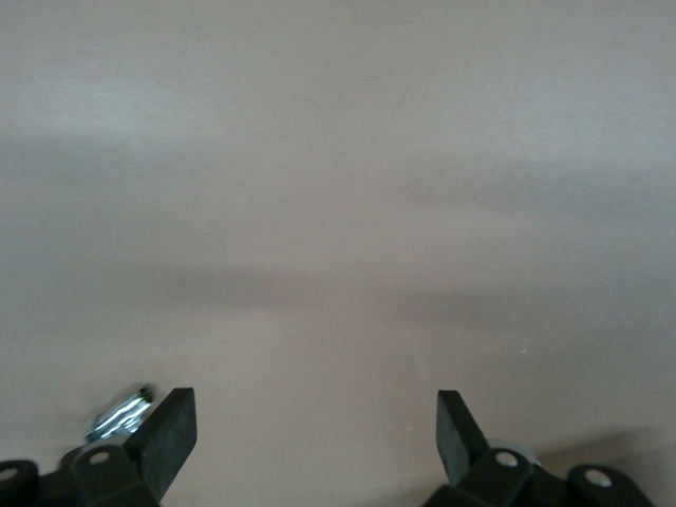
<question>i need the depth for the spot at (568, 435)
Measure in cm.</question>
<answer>34.1</answer>
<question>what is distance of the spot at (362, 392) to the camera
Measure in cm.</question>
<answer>33.1</answer>
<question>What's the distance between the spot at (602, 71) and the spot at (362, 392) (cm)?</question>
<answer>28.6</answer>
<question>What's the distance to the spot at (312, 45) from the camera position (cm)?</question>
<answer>26.5</answer>
